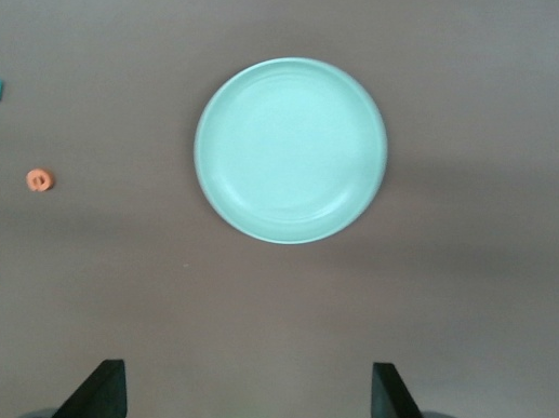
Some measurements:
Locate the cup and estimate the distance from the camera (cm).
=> I can't spot any cup.
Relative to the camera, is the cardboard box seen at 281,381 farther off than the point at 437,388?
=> I'd need a view that shows the cardboard box, and this one doesn't.
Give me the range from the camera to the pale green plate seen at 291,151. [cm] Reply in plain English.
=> I'd say 46.3cm.
